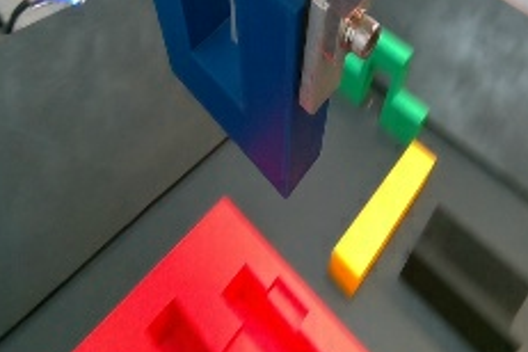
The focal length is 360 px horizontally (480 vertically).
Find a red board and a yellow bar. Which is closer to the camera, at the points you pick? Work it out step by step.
Red board: at (222, 325), depth ≈ 33.7 cm
Yellow bar: at (362, 245), depth ≈ 41.7 cm
Comparison: 33.7 < 41.7
Answer: red board
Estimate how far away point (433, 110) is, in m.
0.600
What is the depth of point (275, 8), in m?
0.119
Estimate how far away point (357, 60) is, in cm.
60.3
